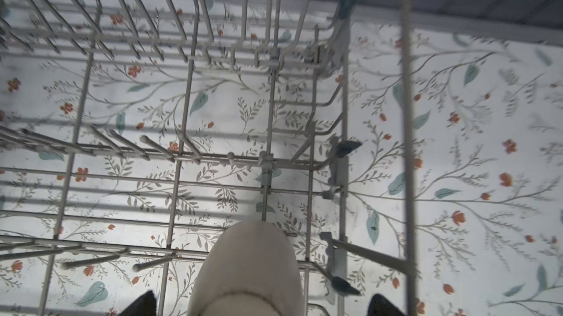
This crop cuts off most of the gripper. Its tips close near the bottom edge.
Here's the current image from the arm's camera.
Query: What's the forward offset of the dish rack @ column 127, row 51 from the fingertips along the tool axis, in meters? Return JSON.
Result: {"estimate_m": 0.254}
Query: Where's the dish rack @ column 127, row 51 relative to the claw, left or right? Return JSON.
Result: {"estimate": "left"}
